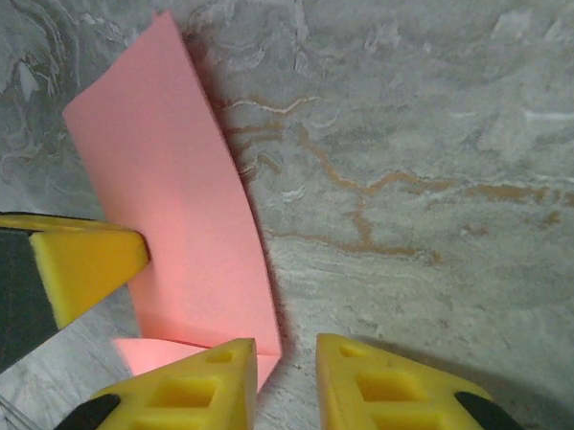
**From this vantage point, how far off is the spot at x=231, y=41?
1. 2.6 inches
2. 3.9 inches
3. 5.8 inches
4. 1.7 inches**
2

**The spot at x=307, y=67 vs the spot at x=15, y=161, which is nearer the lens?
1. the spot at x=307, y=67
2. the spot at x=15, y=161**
1

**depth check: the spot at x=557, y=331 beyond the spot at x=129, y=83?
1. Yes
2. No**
2

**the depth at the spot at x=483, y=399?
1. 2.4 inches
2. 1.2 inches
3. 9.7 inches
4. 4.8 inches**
1

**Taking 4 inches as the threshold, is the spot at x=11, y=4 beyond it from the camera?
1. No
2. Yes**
2

